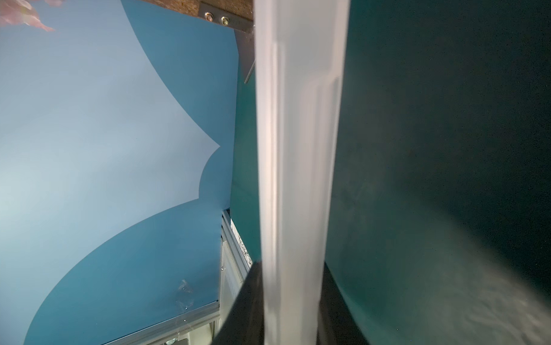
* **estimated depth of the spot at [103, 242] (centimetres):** 42
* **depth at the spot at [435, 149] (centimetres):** 10
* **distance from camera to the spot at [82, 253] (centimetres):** 42
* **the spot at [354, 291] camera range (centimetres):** 16
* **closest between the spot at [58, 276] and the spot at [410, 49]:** spot at [410, 49]
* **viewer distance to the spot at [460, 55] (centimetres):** 9
